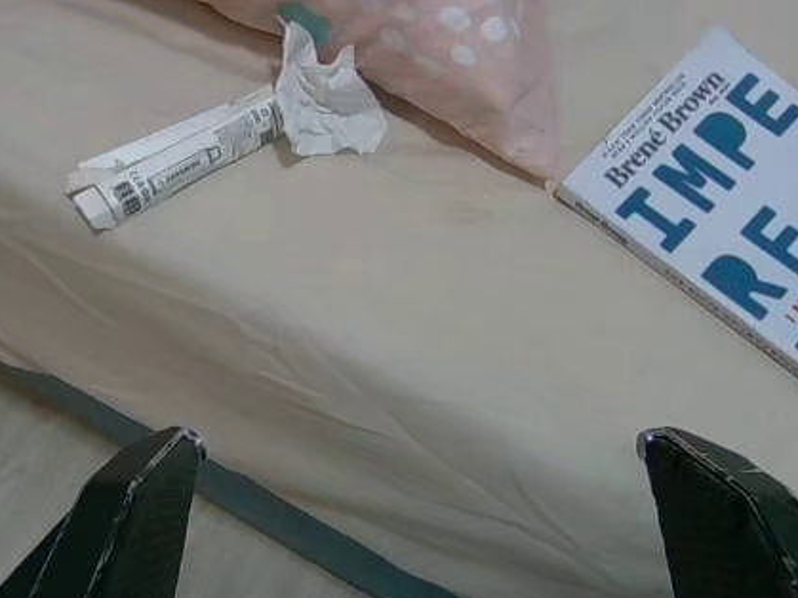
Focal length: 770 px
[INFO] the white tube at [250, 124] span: 13 centimetres
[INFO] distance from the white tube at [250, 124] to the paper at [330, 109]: 5 centimetres
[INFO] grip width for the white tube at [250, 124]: 3 centimetres
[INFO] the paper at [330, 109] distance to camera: 46 centimetres
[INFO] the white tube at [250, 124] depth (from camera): 45 centimetres
